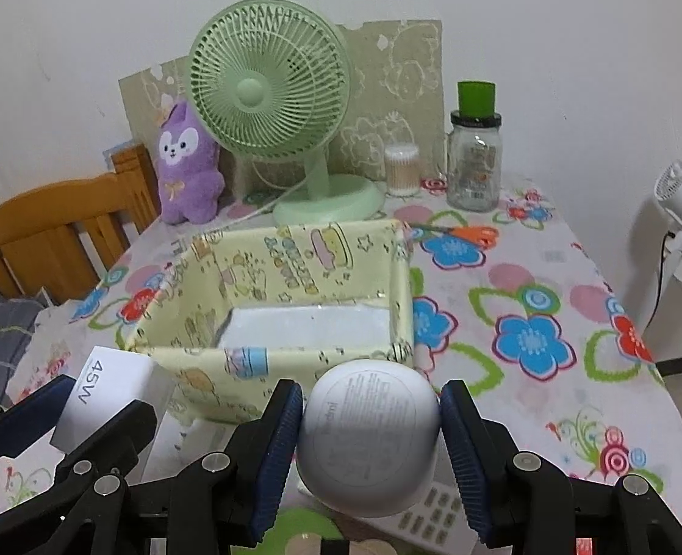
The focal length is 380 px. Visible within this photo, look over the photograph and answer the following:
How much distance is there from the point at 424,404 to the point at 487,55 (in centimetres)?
60.6

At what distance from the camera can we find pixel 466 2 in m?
0.455

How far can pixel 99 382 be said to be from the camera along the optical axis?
0.445ft

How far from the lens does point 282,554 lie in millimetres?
190

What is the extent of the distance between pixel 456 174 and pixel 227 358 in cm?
41.2

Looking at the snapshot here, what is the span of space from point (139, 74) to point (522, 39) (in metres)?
0.680

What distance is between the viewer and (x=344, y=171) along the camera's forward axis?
2.165 ft

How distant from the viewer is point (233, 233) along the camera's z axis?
13.48 inches

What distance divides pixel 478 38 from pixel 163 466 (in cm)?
69.4

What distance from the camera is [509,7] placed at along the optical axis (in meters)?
0.446

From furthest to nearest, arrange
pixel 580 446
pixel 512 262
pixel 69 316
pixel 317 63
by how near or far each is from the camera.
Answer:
pixel 69 316 → pixel 512 262 → pixel 317 63 → pixel 580 446

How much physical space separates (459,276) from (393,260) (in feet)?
0.437

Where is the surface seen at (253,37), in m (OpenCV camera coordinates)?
(-0.102, -0.266, 0.349)

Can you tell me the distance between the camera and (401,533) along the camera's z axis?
0.182m

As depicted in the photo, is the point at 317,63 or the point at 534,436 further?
the point at 317,63

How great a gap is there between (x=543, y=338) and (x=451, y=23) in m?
0.497

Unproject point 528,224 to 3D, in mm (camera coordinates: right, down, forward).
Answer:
(260, -77, 475)

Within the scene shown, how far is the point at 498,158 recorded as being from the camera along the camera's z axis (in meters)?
0.472

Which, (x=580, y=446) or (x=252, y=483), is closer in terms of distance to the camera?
(x=252, y=483)

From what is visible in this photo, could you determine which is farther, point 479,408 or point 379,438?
point 479,408

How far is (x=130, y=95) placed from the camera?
587 mm

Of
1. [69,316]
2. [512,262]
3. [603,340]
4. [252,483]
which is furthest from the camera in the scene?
[69,316]

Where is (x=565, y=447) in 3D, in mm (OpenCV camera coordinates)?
(164, 125, 221)
